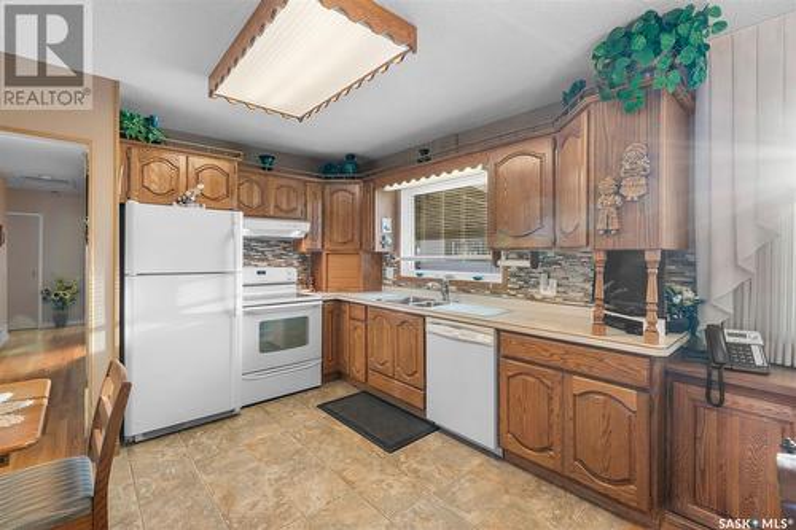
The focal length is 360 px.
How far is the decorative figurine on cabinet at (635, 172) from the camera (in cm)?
167.1
